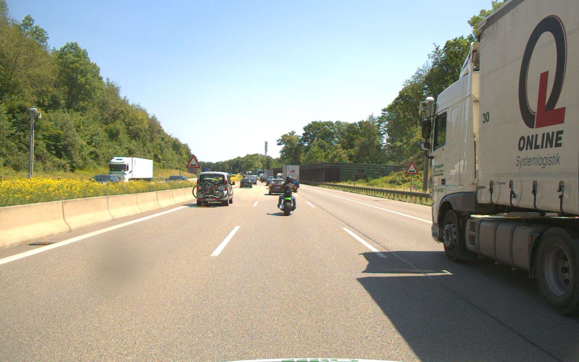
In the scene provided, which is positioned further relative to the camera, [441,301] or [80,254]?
[80,254]

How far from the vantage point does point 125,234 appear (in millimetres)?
13274

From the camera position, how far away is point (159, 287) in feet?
22.5

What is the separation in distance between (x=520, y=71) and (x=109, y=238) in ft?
32.9

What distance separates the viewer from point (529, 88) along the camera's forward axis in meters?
6.56

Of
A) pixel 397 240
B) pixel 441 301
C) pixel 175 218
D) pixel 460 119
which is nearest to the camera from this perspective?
pixel 441 301

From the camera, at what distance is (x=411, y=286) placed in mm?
7179

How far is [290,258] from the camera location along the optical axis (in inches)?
376

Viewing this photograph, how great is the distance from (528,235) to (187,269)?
5.37m

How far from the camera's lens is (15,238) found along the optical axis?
418 inches

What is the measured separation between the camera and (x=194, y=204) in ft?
94.8

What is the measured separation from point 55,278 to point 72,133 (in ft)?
254

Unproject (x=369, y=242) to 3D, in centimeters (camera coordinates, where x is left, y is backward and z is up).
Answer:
(-190, -1227, -154)

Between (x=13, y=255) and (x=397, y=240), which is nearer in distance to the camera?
(x=13, y=255)

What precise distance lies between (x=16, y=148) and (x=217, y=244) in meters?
63.2

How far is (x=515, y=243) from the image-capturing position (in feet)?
23.4

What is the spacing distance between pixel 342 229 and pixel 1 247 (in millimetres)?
9150

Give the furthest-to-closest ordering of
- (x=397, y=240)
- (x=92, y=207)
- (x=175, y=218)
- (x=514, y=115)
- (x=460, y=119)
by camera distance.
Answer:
(x=175, y=218)
(x=92, y=207)
(x=397, y=240)
(x=460, y=119)
(x=514, y=115)

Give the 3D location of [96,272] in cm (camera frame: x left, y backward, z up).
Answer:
(324, -797, -147)

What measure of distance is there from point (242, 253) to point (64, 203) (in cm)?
619

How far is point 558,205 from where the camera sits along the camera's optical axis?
5818 mm

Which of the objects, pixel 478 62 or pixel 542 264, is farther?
pixel 478 62

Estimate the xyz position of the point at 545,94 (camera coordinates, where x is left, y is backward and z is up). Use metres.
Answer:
(-3.19, -6.20, 1.01)
